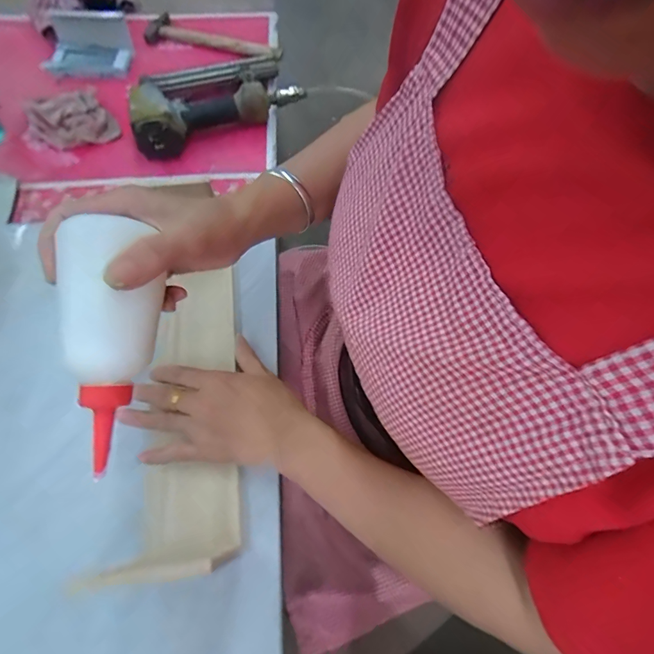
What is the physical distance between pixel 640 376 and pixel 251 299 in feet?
1.241

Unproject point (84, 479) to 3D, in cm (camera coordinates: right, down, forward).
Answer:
(-23.1, 14.6, 36.9)

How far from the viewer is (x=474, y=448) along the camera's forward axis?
0.603 feet

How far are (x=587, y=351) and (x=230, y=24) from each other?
870mm

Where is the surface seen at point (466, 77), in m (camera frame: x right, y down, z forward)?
(0.069, -0.124, 0.193)

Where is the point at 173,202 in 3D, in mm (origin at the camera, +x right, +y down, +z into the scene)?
(-106, -86, 268)

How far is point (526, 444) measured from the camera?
161 millimetres

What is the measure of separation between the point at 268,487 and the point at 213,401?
9.8 centimetres

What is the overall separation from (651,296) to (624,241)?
0.021m

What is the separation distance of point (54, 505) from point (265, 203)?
1.104ft

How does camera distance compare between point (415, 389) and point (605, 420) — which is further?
point (415, 389)

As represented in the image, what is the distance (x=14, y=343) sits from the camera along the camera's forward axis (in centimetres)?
42.6

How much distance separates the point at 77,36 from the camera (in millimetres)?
639

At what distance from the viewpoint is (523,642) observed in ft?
0.713

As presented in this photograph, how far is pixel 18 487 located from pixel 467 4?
0.513 metres

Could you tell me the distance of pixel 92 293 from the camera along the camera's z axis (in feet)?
0.747

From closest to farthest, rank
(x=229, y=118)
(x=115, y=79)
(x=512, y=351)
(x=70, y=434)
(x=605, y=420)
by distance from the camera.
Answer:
(x=605, y=420) → (x=512, y=351) → (x=70, y=434) → (x=229, y=118) → (x=115, y=79)

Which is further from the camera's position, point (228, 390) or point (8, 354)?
point (8, 354)

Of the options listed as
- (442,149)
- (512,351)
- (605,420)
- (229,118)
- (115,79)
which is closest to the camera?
(605,420)

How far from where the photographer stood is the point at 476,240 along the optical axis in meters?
0.185

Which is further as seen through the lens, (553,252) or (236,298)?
(236,298)

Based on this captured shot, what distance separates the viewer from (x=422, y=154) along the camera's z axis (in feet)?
0.689

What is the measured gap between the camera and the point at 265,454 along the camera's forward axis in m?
0.338
